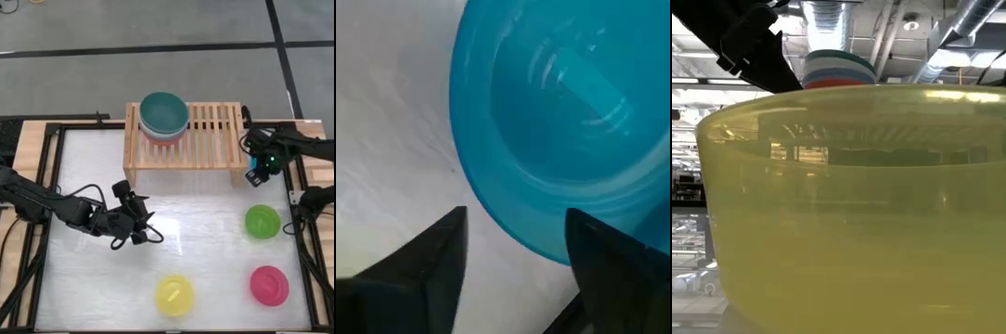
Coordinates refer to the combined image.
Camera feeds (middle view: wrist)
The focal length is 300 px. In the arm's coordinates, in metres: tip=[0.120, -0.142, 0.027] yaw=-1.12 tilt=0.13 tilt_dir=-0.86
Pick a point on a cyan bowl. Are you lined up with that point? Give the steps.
Cyan bowl: pixel (598, 122)
Going straight down, the gripper lands at: (503, 184)
Error right in the picture ≈ 0.048 m
Error up in the picture ≈ 0.027 m
Picture right, in the arm's axes = (cos(yaw), sin(yaw)) = (cos(-1.12), sin(-1.12)) = (0.436, -0.900)
Picture up, in the arm's axes = (-sin(yaw), cos(yaw)) = (0.900, 0.436)
Move = error right × picture right + error up × picture up = 0.048 × (0.436, -0.900) + 0.027 × (0.900, 0.436) = (0.045, -0.031) m
Target = tip + move = (0.120, -0.142) + (0.045, -0.031) = (0.165, -0.173) m
Length of the move = √(0.045² + (-0.031)²) = 0.055 m
Lined up (within 0.02 m)? 0.055 ≥ 0.02, so no
